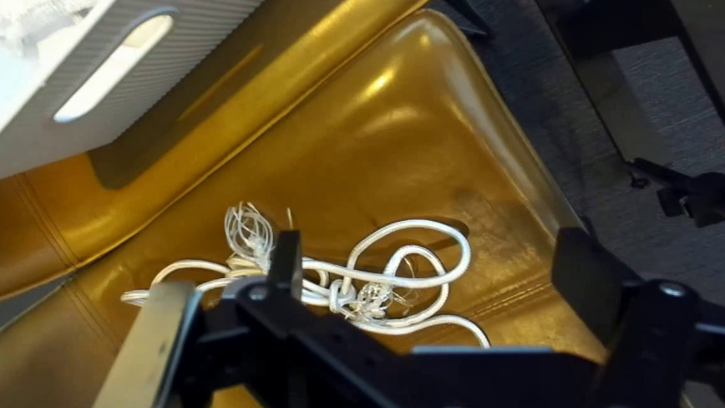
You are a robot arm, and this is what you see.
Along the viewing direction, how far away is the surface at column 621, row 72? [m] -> 0.936
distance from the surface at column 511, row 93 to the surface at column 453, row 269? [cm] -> 77.5
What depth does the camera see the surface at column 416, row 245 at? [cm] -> 36.7
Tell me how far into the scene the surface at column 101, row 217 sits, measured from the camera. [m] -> 0.415
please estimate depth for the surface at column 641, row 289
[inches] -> 4.5
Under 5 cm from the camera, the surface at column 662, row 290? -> nope
